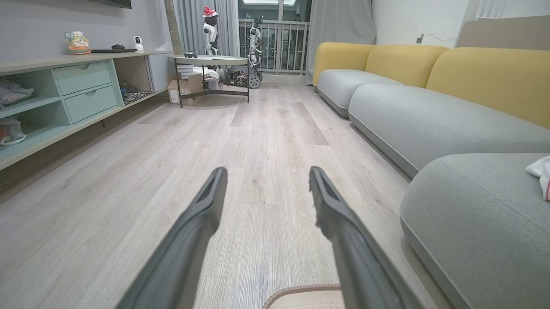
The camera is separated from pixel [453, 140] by 80 centimeters.
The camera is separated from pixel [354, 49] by 273 centimeters.
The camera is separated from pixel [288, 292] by 42 centimeters.
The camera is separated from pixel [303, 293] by 42 centimeters.
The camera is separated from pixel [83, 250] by 64 centimeters.
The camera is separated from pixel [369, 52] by 273 centimeters.
